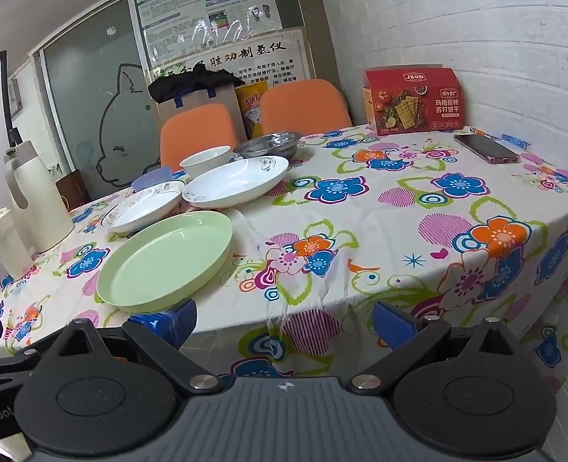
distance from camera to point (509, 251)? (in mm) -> 210 mm
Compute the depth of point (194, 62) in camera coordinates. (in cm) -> 133.6 cm
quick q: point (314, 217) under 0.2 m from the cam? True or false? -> false
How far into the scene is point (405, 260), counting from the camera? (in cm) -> 23.0 cm
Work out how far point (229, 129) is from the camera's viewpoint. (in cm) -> 107.0 cm
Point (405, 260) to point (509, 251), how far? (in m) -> 0.119 m
